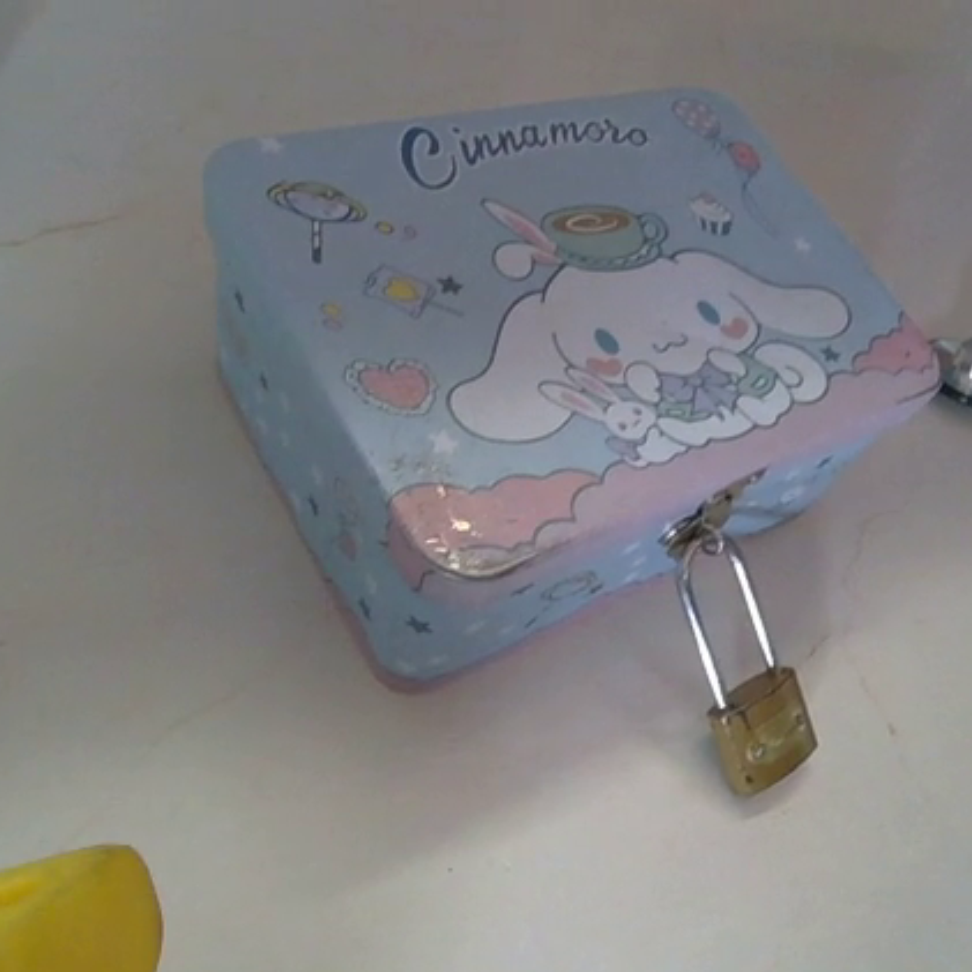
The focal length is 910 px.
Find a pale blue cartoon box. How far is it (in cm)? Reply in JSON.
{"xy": [550, 347], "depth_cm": 21.7}
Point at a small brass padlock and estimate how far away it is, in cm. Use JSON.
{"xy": [758, 726], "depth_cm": 25.1}
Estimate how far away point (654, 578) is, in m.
0.286
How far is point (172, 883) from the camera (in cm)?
20.4
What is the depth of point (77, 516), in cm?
23.7
